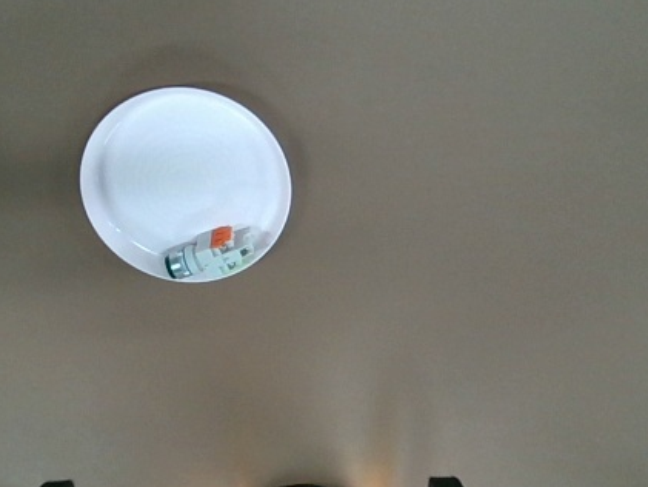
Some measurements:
Query: Given the point at (154, 356) and the component @ (211, 253), return the one closer to the camera.
Result: It's the component @ (211, 253).
Query: Please tell me whether the point at (376, 376) or the point at (644, 63) is farther from the camera.
Result: I think the point at (376, 376).
Query: Compute the depth of the plate @ (167, 161) in camera coordinates.
Result: The plate @ (167, 161) sits about 52.0 cm away.
